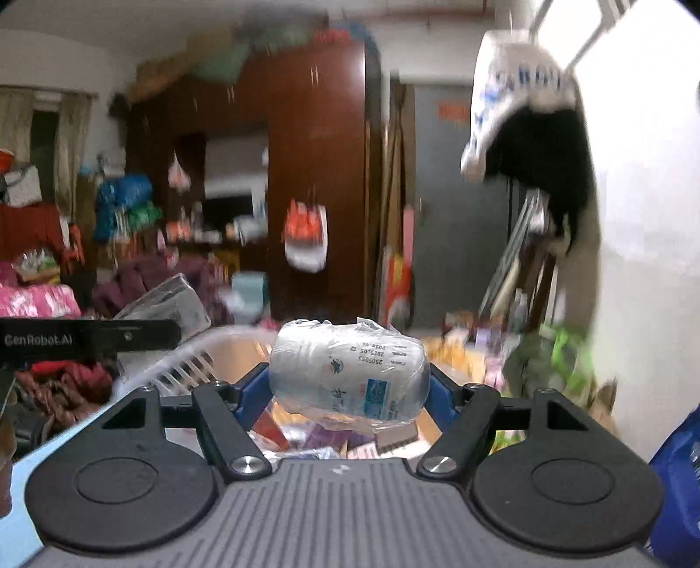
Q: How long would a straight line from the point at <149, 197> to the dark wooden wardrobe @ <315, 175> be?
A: That's roughly 1.78 m.
